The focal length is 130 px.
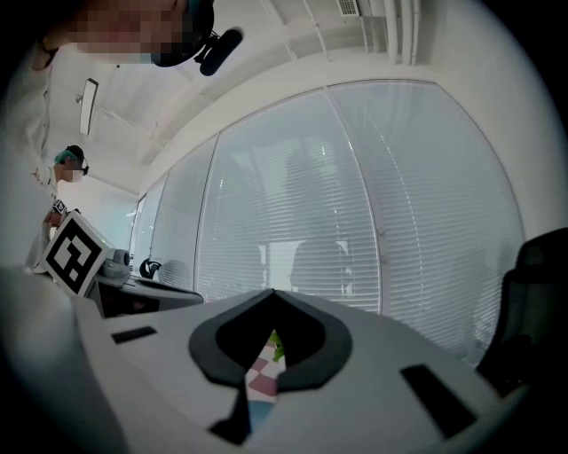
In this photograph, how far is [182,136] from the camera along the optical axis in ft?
5.796

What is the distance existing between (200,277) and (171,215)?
83.0 cm

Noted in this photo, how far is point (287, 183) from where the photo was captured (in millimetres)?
700

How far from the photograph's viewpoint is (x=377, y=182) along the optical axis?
1.653 ft

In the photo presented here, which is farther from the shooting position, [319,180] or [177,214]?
[177,214]

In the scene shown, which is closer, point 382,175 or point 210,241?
point 382,175

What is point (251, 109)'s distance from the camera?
1.043 m

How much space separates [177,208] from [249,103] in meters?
1.322

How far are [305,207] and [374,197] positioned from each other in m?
0.317

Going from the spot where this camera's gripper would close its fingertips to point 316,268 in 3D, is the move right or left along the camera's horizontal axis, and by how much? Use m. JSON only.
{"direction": "right", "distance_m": 0.174}

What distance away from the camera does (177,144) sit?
1.744 meters

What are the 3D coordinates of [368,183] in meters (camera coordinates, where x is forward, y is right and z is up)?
(0.521, 0.412, 0.190)

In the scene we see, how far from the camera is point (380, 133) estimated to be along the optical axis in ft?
1.747

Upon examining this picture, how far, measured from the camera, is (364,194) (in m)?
0.524

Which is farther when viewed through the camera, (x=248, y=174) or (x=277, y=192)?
(x=248, y=174)

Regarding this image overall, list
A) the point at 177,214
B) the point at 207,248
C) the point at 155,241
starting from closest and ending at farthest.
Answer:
the point at 207,248, the point at 177,214, the point at 155,241

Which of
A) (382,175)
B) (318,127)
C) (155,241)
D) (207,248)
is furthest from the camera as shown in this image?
(155,241)

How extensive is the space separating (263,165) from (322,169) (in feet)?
1.228

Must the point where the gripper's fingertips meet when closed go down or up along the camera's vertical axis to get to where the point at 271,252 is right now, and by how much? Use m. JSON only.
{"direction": "down", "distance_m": 0.081}

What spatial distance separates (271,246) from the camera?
25.83 inches

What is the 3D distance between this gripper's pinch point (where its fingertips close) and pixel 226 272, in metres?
0.726

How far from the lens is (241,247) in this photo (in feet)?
2.383

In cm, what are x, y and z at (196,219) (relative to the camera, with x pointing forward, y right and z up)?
(95.9, -63.5, 4.4)

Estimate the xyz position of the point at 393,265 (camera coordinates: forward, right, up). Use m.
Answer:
(0.408, 0.446, -0.156)

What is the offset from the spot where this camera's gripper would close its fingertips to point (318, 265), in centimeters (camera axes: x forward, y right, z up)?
(44.0, 18.1, -12.1)

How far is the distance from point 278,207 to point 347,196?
1.118ft

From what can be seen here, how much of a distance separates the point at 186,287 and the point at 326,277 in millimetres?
983
